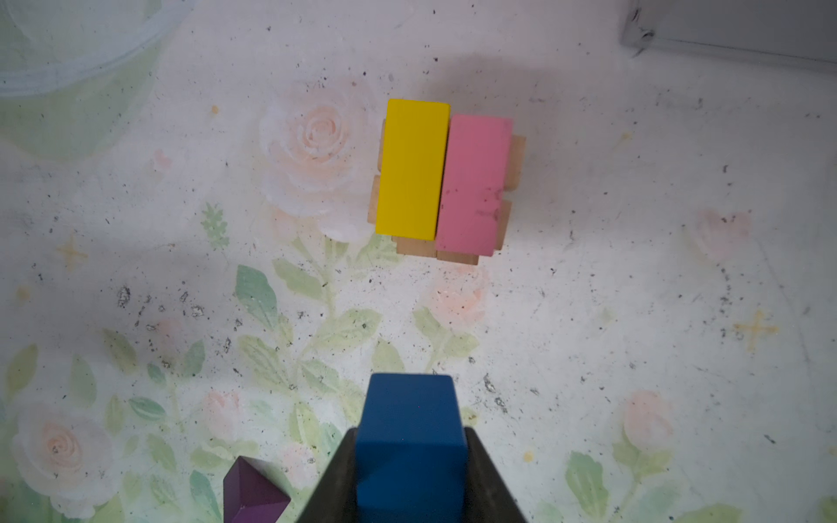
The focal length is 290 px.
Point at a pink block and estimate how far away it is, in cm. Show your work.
Pixel: (475, 181)
Endpoints: (442, 181), (504, 189)
Apparent span = √((504 − 442)² + (189 − 181)²) = 63 px
Real span ≈ 2.9 cm
Distance from the camera = focal length × real span ÷ apparent span = 290 × 2.9 ÷ 63 = 13.3 cm
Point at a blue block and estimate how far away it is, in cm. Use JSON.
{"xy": [410, 443], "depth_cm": 7.9}
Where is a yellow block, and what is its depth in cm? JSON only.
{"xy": [412, 167], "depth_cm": 14.0}
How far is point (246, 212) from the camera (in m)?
0.231
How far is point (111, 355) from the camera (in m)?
0.259
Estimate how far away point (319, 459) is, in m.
0.245
